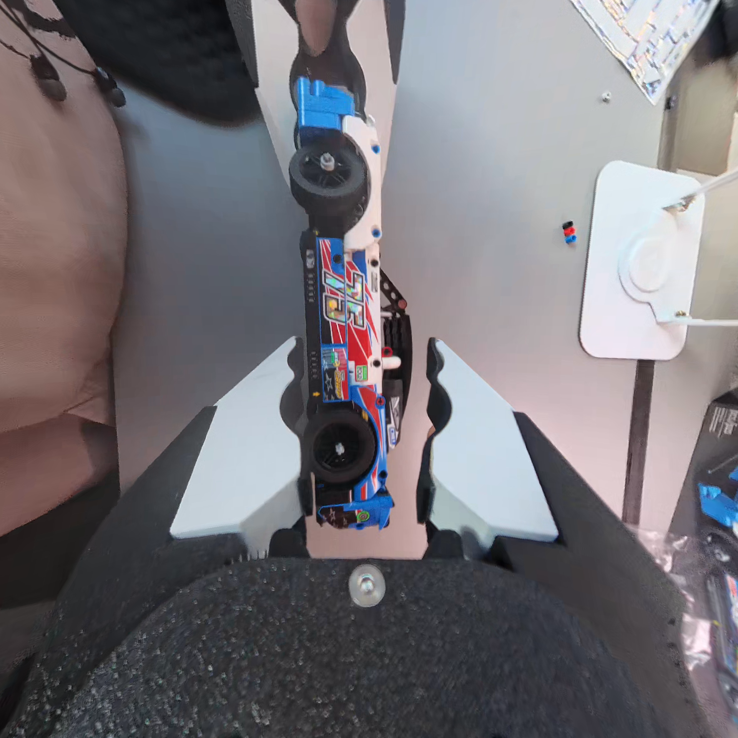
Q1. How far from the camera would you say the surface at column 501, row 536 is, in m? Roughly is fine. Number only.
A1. 0.06

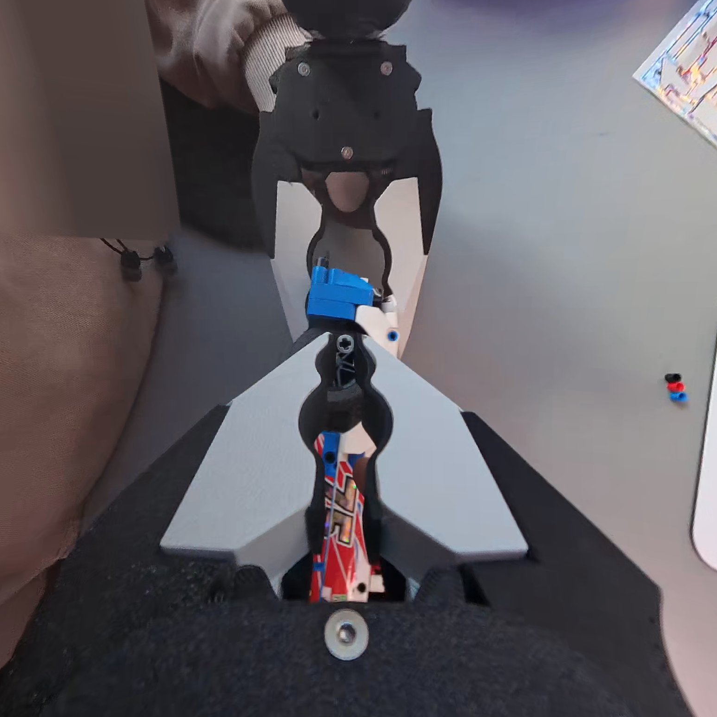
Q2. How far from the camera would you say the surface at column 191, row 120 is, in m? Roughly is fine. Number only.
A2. 0.30

